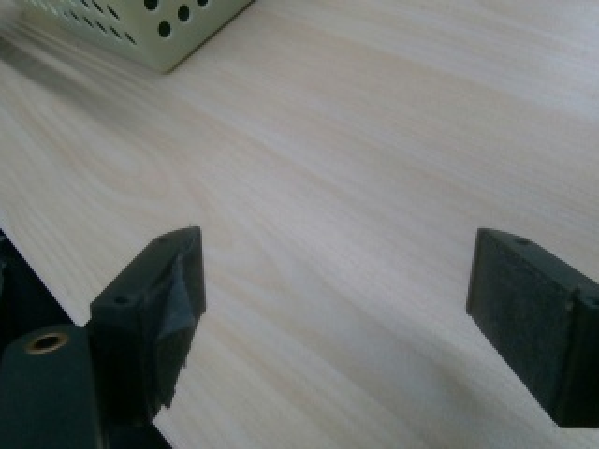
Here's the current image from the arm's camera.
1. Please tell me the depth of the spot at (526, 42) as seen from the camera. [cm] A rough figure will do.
Around 19 centimeters.
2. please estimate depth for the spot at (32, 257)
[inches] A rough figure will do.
Roughly 7 inches from the viewpoint.
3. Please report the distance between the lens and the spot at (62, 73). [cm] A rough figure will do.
Approximately 26 centimeters.
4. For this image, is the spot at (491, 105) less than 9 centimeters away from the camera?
No.
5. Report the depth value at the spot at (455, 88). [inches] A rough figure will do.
That's 7 inches.
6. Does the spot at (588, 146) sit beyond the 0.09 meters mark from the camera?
Yes.
